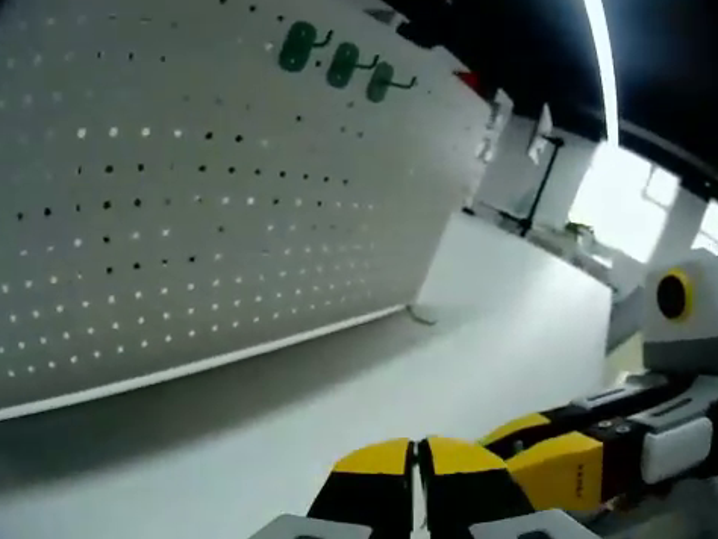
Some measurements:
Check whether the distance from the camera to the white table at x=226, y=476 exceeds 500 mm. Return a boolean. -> False
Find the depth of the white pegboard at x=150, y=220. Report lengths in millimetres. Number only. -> 209
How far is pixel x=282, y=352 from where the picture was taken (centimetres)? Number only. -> 37.2
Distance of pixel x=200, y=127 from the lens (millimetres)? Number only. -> 203
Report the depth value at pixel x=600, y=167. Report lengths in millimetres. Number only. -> 3903
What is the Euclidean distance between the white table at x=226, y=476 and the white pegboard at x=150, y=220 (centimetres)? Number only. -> 20.7
